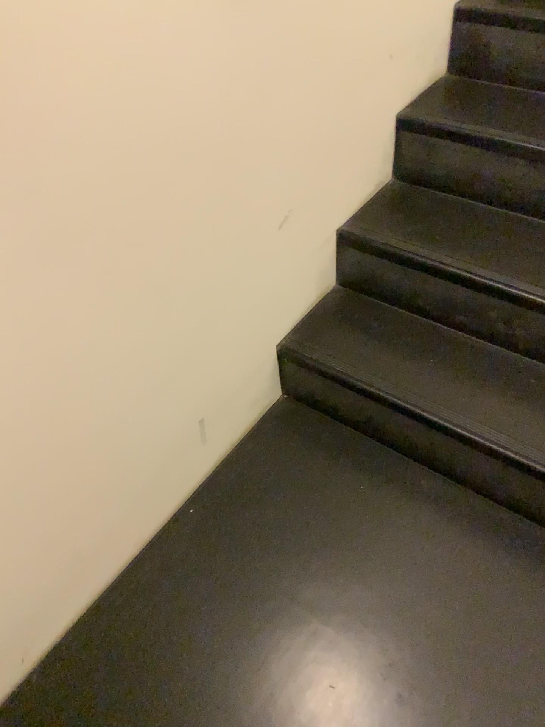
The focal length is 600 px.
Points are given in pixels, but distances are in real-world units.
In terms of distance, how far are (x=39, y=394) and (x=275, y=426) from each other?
0.71 meters

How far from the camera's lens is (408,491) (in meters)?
1.34

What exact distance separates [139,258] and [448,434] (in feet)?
2.40

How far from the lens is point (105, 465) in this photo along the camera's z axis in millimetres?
1088

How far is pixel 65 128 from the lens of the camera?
75cm

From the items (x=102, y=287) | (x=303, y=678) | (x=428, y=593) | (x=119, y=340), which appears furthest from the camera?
(x=428, y=593)

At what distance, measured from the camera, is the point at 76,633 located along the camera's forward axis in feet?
3.87

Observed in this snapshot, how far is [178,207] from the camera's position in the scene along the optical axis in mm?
978

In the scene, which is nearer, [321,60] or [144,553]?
[321,60]

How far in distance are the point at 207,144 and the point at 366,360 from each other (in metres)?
0.63

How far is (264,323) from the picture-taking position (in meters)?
1.37

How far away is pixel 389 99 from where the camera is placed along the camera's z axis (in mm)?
1419

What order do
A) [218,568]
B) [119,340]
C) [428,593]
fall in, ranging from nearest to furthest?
[119,340] < [428,593] < [218,568]

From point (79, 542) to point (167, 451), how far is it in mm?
239

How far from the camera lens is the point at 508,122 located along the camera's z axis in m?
1.45

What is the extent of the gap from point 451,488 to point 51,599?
33.4 inches

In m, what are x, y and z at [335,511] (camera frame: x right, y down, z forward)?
(0.14, 0.34, 1.32)

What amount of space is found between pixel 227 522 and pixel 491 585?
0.55m

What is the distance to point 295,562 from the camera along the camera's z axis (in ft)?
4.09

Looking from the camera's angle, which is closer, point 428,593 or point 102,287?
point 102,287

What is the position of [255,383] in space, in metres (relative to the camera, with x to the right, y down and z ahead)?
(-0.04, 0.07, 1.45)

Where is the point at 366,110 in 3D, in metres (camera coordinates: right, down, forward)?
(0.21, -0.55, 1.35)

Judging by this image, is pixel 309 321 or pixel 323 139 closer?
pixel 323 139
